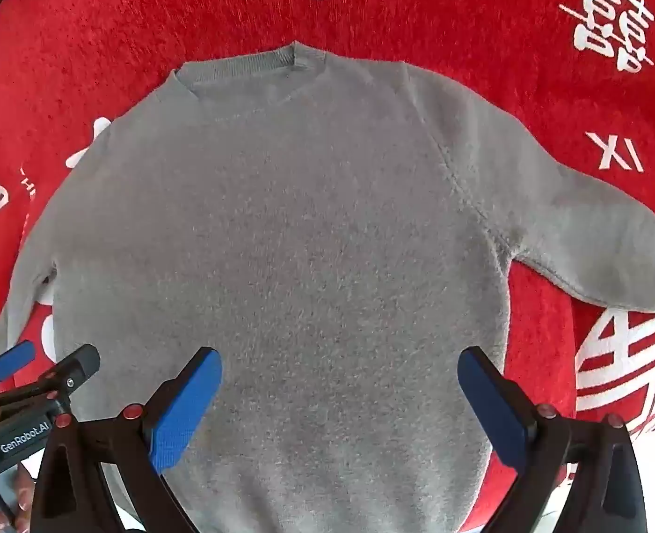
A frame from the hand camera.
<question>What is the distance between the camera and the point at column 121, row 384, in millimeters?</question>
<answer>Its depth is about 161 mm.</answer>
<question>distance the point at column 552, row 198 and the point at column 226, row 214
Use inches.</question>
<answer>About 11.0 in, straight-line.</answer>
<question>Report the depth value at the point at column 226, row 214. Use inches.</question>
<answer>It's 8.1 in away.</answer>
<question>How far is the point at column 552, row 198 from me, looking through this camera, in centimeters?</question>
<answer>Maybe 19.5 cm.</answer>
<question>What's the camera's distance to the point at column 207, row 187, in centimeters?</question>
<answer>The depth is 21.6 cm.</answer>
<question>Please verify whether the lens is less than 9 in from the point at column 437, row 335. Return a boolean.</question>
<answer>True</answer>
